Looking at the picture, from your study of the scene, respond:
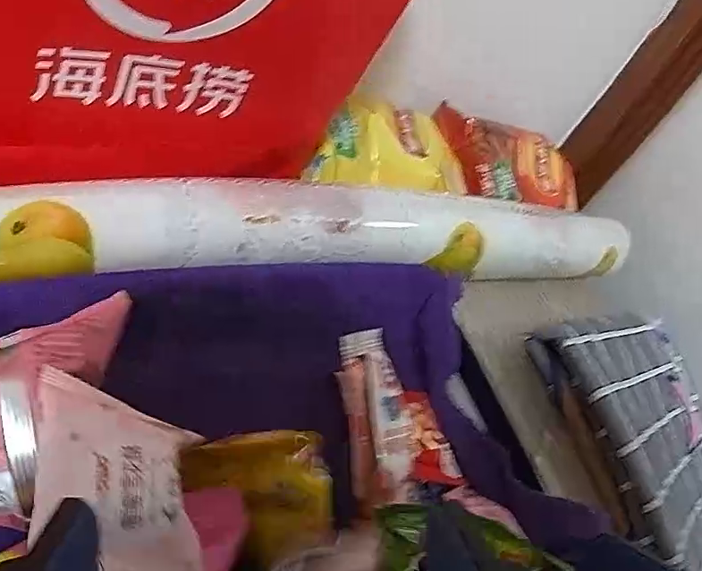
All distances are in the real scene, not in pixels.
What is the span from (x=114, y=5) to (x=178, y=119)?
0.069 m

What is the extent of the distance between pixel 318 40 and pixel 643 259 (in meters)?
0.559

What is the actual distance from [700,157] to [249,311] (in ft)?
1.953

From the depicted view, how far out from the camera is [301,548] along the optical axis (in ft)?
0.550

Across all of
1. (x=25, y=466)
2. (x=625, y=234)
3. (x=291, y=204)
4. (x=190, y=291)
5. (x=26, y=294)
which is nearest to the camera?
(x=25, y=466)

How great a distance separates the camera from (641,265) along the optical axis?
63.7 centimetres

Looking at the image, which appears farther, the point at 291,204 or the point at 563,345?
the point at 563,345

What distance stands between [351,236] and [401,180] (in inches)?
4.40

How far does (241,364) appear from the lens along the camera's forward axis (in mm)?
252

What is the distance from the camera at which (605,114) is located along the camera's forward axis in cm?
61.8

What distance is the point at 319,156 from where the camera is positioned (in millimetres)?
332

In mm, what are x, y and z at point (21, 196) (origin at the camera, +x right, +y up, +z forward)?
(-122, 38, 179)

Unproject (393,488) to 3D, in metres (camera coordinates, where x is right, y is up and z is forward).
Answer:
(0.018, -0.077, 0.203)

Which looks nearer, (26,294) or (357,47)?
(26,294)

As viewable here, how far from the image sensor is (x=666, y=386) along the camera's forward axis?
450mm

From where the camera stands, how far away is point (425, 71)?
466mm

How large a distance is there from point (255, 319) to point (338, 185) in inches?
3.27

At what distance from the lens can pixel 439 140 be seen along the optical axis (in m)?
0.438

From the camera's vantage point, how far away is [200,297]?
238 millimetres

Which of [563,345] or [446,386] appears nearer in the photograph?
[446,386]

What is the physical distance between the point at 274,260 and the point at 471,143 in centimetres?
28.5

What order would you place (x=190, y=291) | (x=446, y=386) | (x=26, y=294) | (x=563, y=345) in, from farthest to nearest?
(x=563, y=345) > (x=446, y=386) > (x=190, y=291) > (x=26, y=294)

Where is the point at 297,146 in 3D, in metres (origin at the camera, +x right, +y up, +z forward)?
(-0.027, 0.076, 0.291)
